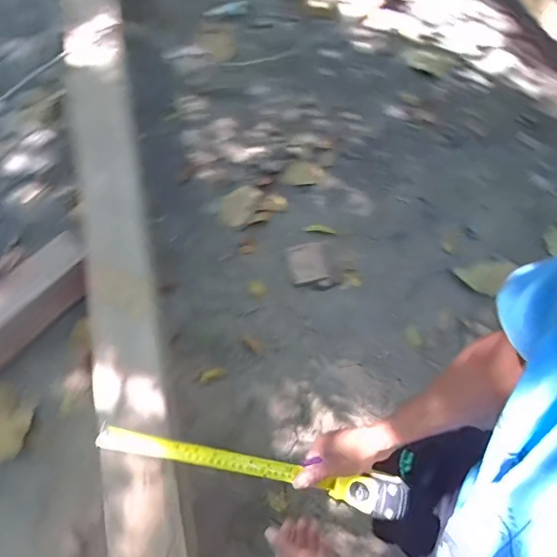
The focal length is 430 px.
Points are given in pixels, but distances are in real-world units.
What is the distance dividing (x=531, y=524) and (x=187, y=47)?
2433 mm

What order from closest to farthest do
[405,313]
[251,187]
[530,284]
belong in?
[530,284]
[405,313]
[251,187]

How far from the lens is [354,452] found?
56.2cm

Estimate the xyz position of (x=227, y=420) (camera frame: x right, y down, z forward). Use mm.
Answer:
(-168, 465, 1412)

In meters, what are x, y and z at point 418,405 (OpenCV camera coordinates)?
(0.171, 0.155, 0.528)

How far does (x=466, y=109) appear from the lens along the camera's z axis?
200.8cm

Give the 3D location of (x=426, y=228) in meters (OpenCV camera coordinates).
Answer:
(0.589, -0.199, 1.716)

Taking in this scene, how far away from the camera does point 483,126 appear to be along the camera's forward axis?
1.966 meters

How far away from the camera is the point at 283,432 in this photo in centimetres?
138.2

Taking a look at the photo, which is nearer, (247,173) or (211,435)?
(211,435)

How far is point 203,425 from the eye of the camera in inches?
55.14

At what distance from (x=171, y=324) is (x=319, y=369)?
531mm

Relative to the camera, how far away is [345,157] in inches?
74.65

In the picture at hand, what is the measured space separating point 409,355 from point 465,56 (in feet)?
5.341

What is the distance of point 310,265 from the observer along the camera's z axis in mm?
1614

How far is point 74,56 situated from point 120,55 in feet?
0.610

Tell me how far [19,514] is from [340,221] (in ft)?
4.711

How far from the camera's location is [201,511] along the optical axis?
3.962 ft

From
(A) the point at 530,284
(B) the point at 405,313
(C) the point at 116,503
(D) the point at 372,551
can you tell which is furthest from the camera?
(B) the point at 405,313

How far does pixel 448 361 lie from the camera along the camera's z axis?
1.464 meters

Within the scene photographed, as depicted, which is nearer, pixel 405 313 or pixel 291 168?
pixel 405 313

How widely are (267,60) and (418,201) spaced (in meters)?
1.076
